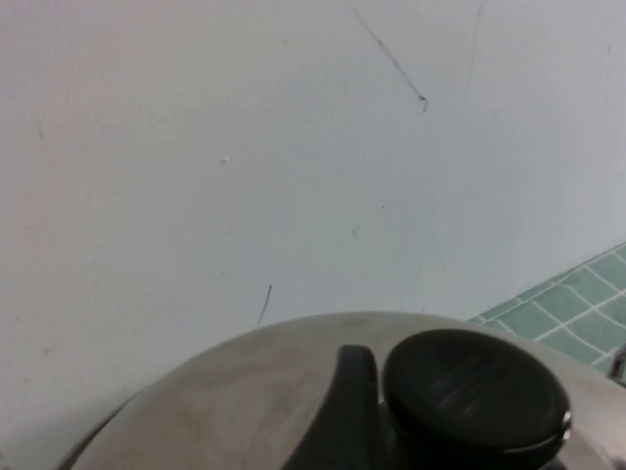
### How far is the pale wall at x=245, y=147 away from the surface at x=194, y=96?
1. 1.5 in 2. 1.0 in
1. 1.5 in

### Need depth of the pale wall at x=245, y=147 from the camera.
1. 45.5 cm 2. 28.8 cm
2. 28.8 cm

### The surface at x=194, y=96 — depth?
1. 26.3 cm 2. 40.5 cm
1. 26.3 cm

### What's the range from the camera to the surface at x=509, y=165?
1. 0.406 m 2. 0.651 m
1. 0.406 m

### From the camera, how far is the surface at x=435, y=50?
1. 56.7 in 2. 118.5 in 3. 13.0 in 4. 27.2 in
3. 13.0 in

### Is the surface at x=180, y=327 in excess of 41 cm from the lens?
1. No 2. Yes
1. No

